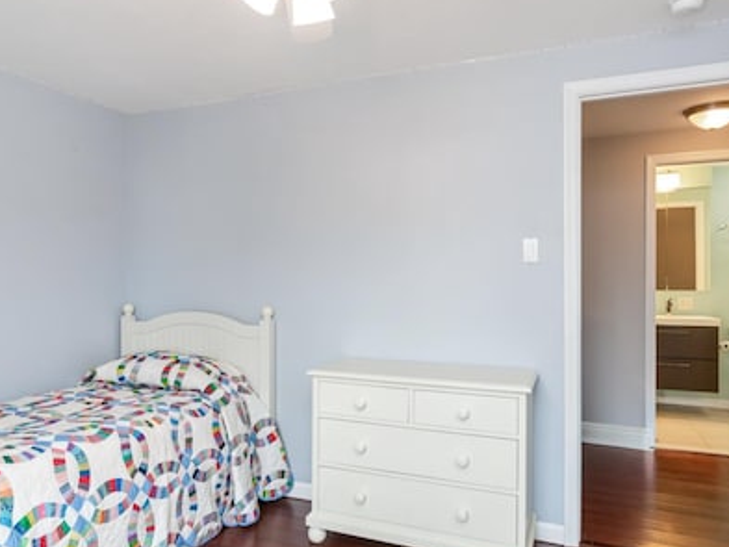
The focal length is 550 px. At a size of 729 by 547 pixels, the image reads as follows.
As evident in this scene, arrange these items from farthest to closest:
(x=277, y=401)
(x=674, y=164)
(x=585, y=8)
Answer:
1. (x=674, y=164)
2. (x=277, y=401)
3. (x=585, y=8)

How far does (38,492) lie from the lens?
179cm

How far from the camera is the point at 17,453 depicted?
1.82 m

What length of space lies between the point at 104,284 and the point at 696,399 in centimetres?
541

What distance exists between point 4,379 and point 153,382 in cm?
71

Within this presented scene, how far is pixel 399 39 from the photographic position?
248 cm

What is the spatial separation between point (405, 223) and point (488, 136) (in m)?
0.58

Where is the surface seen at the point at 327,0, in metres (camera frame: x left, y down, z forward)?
(0.10, -0.70, 1.42)

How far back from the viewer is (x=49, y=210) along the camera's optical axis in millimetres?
2946

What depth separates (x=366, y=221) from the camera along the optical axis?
294 centimetres

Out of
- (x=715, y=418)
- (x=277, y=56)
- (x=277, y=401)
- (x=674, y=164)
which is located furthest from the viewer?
(x=715, y=418)

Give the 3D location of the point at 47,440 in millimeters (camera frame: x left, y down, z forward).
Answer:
(1165, 613, 1971)

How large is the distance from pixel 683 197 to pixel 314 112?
426 cm

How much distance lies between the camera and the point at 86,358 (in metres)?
3.18

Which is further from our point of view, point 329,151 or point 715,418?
point 715,418

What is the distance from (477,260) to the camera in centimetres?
273

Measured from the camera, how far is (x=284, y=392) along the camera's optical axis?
3.11 metres

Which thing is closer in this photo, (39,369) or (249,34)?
(249,34)

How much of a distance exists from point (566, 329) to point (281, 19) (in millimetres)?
1840

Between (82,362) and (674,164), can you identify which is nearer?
(82,362)

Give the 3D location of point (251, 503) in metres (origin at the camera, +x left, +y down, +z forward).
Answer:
(0.58, 1.16, 2.75)

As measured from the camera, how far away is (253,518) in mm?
2728

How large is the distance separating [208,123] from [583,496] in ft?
10.1
